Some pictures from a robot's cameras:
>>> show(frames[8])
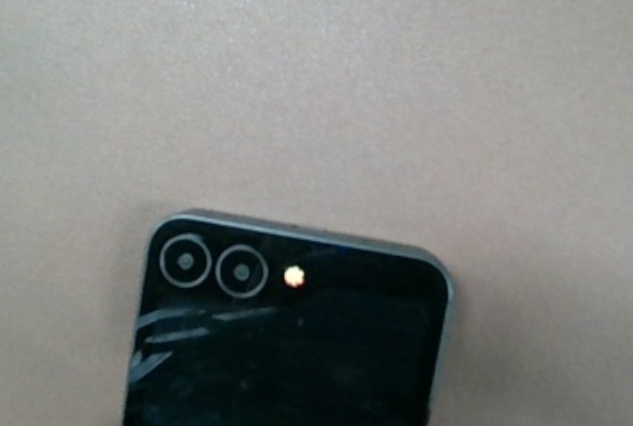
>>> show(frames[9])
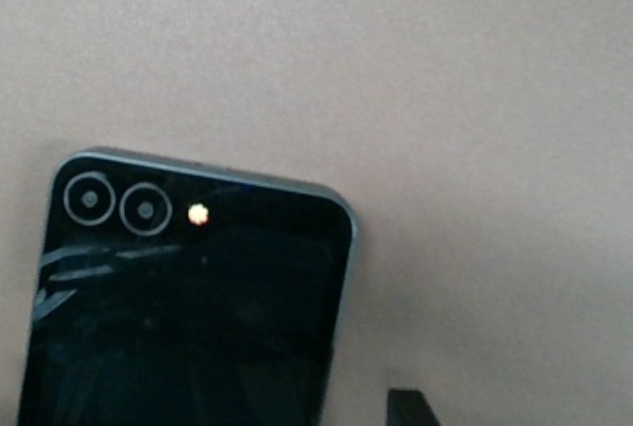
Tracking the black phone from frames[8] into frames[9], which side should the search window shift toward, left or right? left
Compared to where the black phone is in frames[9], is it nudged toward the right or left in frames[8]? right
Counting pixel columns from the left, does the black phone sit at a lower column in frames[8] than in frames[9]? no
